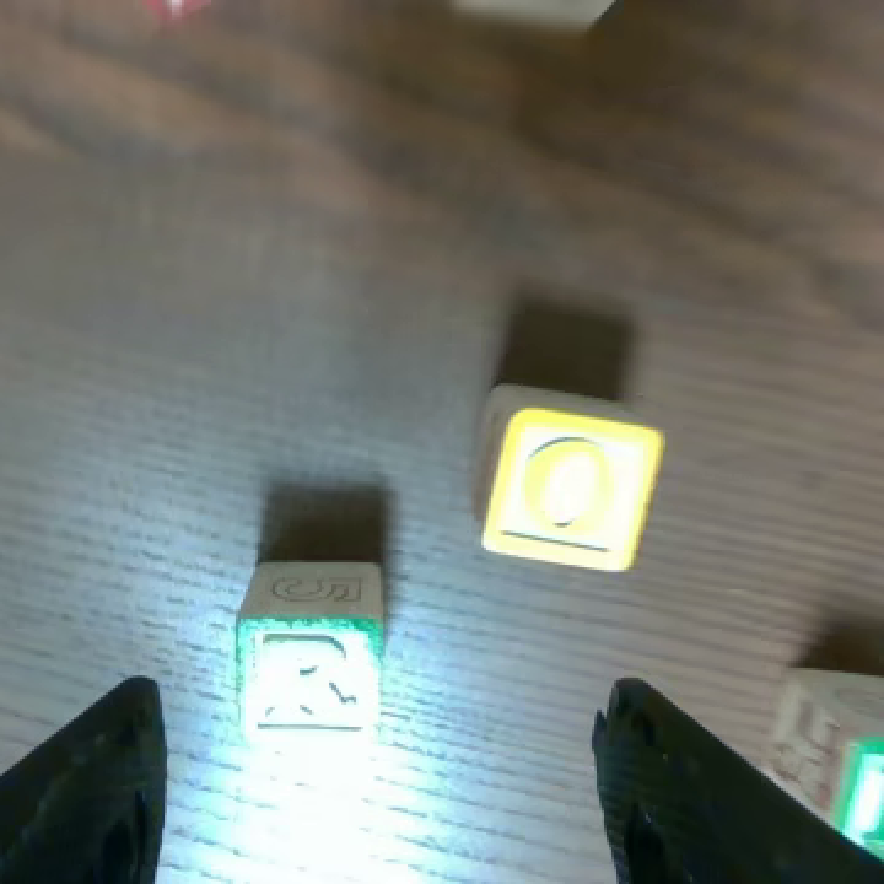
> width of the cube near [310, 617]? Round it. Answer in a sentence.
That'd be about 3 cm.
